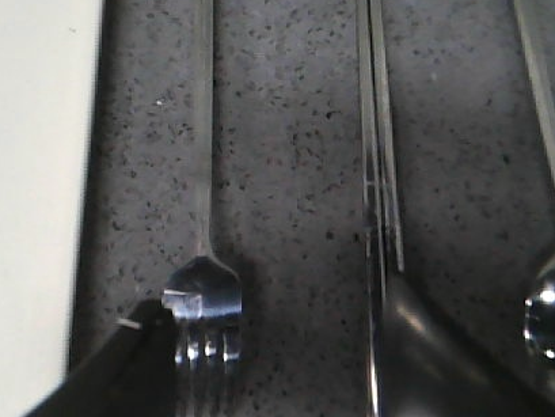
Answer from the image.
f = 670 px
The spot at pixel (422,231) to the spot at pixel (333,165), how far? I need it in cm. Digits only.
3.7
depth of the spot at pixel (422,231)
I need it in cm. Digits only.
22.6
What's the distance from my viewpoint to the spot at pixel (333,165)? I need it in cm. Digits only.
22.8
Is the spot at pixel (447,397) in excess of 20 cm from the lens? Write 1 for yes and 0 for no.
0
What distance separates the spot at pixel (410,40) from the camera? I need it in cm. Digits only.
23.6
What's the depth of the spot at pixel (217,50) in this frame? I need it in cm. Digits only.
23.2
